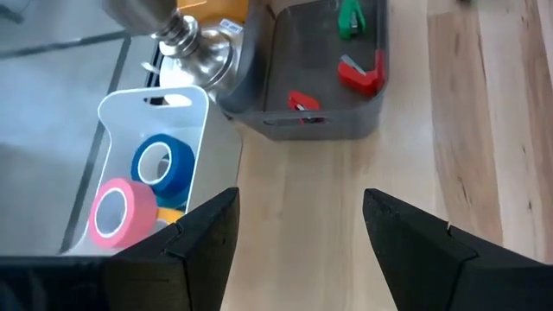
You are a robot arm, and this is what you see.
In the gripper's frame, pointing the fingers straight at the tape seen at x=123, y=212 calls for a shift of 151 mm left and 77 mm down.
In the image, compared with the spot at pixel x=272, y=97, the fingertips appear lower.
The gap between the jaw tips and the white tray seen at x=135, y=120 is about 272 mm.
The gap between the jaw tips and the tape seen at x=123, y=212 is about 209 mm.
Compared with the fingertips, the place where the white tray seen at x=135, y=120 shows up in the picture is higher.
